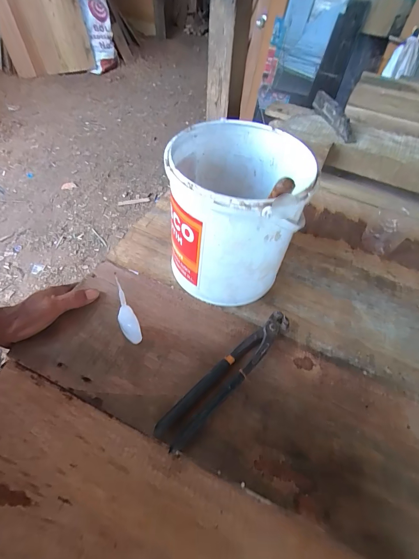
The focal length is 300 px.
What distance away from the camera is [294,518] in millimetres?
296

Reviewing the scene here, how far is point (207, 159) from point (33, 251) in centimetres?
151.5

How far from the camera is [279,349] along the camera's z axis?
40.6cm

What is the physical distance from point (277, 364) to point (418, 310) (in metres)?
0.26

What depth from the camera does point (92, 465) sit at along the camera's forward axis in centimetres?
31.4

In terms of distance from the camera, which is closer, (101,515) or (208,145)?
(101,515)

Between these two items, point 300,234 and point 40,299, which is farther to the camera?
point 300,234

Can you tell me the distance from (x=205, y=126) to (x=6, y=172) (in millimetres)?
2274

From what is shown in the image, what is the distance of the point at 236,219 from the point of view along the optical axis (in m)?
0.31

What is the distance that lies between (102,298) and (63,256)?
1.33m

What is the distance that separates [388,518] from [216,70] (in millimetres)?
1148

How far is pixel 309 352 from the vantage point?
1.339 ft

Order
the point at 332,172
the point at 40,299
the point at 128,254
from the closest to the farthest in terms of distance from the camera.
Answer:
1. the point at 40,299
2. the point at 128,254
3. the point at 332,172

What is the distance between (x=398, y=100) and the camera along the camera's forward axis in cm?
104.5

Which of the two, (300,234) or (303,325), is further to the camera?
(300,234)

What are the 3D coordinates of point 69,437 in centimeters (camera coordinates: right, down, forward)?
(-15.5, 17.5, 32.8)

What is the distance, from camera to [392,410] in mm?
370

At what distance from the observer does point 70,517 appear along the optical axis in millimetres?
288

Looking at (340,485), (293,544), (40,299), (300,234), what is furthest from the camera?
(300,234)

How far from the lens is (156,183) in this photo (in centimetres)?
199.3

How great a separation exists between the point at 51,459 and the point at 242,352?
0.798ft

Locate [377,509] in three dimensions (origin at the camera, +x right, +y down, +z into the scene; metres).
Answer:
(0.173, 0.237, 0.305)

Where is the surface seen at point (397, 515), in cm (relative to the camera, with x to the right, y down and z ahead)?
(19.2, 24.1, 30.3)
